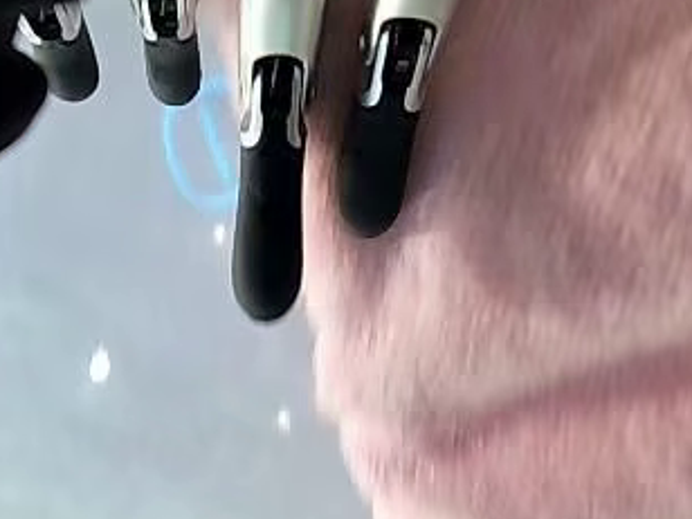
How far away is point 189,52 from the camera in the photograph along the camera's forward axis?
0.141 metres

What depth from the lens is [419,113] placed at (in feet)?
0.404

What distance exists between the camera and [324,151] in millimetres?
137

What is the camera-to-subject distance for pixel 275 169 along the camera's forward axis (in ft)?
0.405

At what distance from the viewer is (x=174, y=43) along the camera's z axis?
0.138 metres
